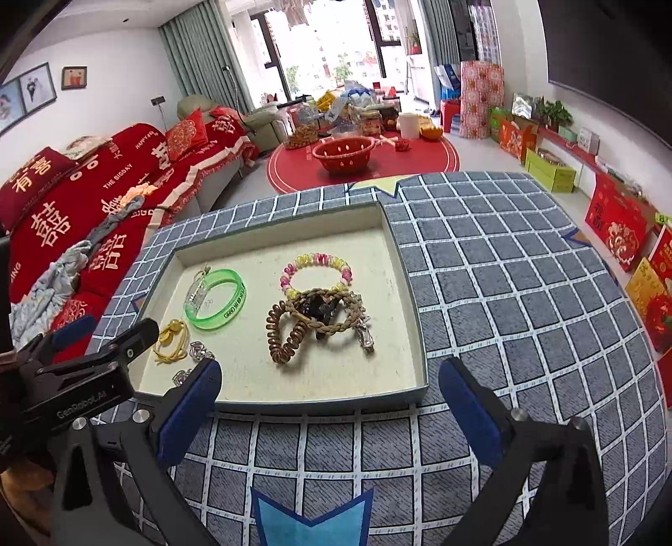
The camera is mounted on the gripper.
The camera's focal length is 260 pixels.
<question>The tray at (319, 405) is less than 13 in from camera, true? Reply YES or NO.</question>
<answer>YES</answer>
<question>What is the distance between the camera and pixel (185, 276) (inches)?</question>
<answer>12.6</answer>
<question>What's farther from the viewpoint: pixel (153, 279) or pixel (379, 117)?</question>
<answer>pixel (379, 117)</answer>
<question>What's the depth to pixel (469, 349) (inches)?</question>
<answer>6.9</answer>
